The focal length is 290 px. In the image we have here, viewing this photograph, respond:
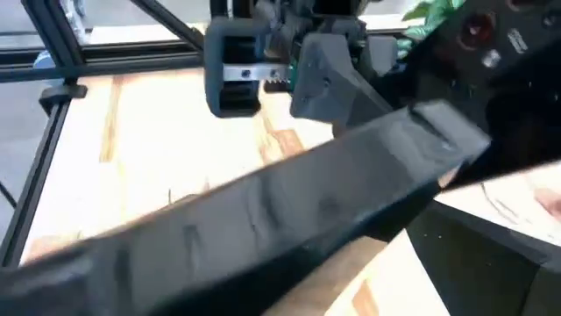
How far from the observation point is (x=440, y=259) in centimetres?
8.7

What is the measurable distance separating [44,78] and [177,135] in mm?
266

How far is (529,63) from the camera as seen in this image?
0.097m

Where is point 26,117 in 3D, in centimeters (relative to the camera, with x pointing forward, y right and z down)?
(40.4, -36.2, -5.9)

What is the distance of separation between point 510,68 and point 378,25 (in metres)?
0.652

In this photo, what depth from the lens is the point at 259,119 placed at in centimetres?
43.6

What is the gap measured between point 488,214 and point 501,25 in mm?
323

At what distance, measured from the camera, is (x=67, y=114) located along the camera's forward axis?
413mm

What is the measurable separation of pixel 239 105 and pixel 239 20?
2.15 inches

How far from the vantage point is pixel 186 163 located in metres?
0.366

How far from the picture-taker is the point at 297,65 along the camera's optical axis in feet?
0.627

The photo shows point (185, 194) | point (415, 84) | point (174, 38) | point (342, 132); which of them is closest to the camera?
point (415, 84)

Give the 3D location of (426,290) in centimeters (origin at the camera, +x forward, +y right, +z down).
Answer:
(27.7, 14.4, 13.0)

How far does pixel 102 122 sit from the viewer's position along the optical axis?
1.339 ft

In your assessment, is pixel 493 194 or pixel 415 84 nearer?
pixel 415 84

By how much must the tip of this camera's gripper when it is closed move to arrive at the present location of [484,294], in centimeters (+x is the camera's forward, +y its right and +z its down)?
(-3.8, 4.1, 1.6)

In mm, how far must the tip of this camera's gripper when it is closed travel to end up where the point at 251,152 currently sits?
285

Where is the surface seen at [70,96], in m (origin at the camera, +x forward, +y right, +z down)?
(0.436, -0.323, -0.095)

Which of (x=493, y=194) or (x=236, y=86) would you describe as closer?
(x=236, y=86)

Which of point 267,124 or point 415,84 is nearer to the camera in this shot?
point 415,84

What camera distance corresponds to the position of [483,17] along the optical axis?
10.7cm

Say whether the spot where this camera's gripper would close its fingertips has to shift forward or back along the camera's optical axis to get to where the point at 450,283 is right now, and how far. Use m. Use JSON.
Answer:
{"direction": "back", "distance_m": 0.026}

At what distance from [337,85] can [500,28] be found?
8.8 cm

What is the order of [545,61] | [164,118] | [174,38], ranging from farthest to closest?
[174,38], [164,118], [545,61]

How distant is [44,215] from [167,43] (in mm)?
366

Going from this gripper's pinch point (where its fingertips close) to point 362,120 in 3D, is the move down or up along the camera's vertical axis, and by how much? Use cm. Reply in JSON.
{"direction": "up", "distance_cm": 4.1}

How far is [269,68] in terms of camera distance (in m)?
0.192
